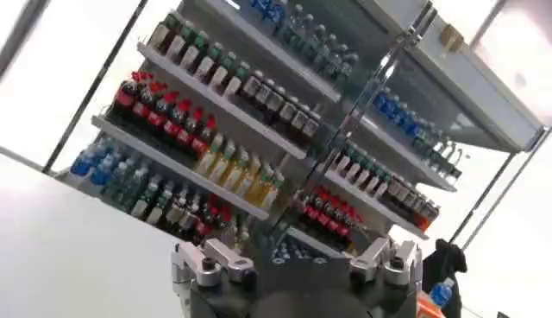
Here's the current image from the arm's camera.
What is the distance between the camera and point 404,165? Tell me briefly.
Looks like 1.83 m.
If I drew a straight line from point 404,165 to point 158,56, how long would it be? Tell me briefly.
About 1.54 m.
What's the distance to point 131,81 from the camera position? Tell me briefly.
It's roughly 1.22 m from the lens.
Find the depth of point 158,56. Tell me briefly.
Point 158,56 sits about 1.20 m away.
